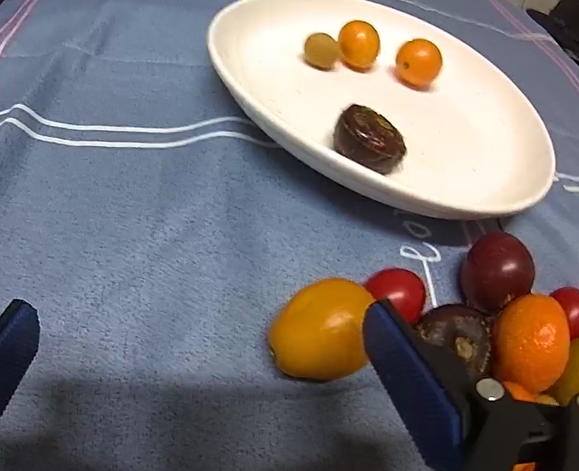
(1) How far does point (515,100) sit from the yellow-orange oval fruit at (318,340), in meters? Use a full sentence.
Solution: From the yellow-orange oval fruit at (318,340) to point (515,100) it is 0.274 meters.
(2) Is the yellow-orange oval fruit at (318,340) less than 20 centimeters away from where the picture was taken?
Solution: Yes.
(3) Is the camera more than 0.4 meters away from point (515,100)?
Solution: No.
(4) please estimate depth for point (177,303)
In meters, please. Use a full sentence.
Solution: The camera is separated from point (177,303) by 0.156 meters.
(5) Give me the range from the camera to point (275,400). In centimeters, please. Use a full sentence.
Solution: The range from the camera to point (275,400) is 14.3 centimeters.
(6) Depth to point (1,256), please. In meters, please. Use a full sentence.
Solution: Point (1,256) appears at a camera distance of 0.142 meters.
